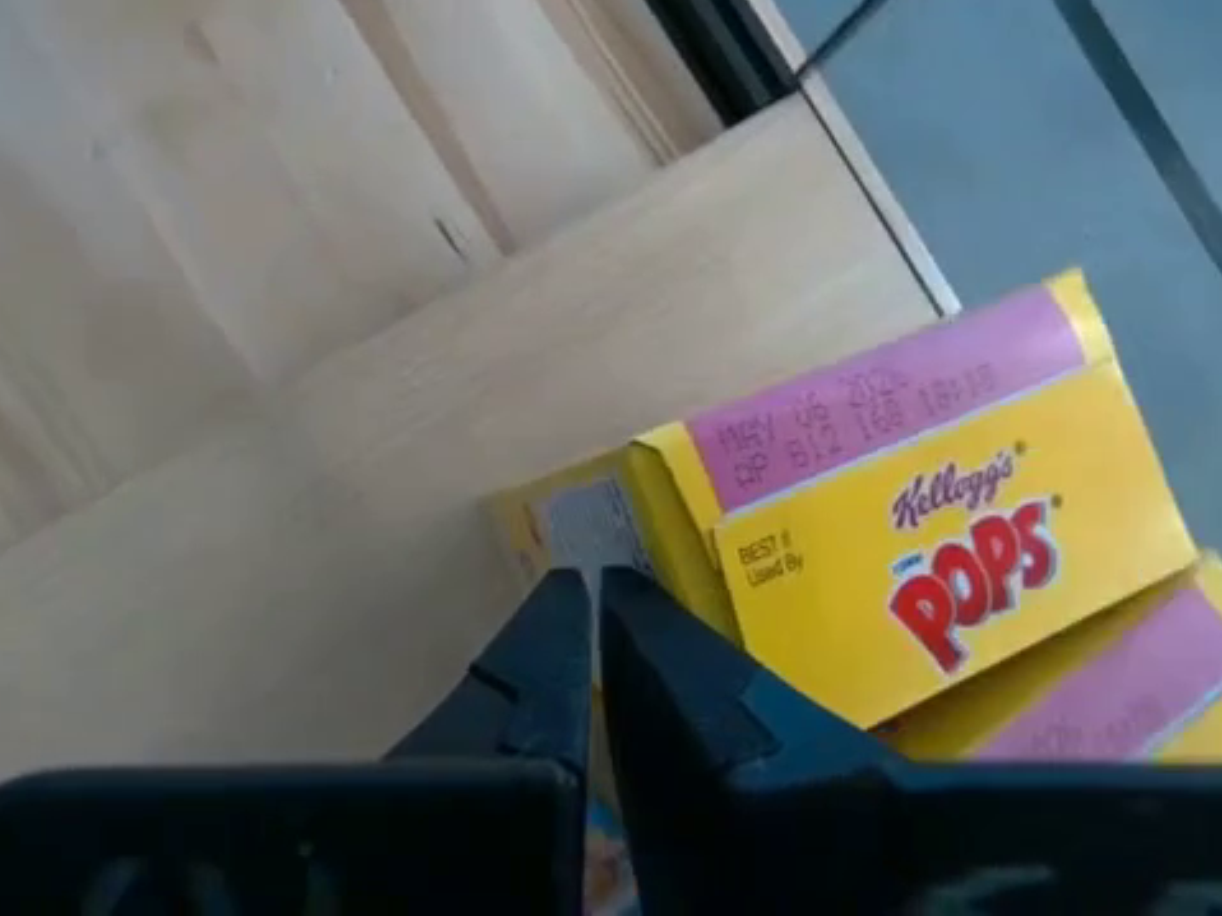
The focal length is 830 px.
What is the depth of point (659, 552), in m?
0.099
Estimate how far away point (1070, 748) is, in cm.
9.9
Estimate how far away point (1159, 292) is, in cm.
140.2
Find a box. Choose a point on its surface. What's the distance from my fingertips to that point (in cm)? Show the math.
Where the fingertips would meet: at (605, 600), depth ~ 10.9 cm
Box: at (894, 516), depth ~ 9.8 cm
Forward = object depth - fingertip depth = 9.8 - 10.9 = -1.1 cm
Right of the fingertips ~ 3.3 cm
Down from the fingertips ~ -1.2 cm
Total distance = sqrt(forward**2 + right**2 + down**2) = sqrt((-1.1)**2 + 3.3**2 + (-1.2)**2) = 3.7 cm
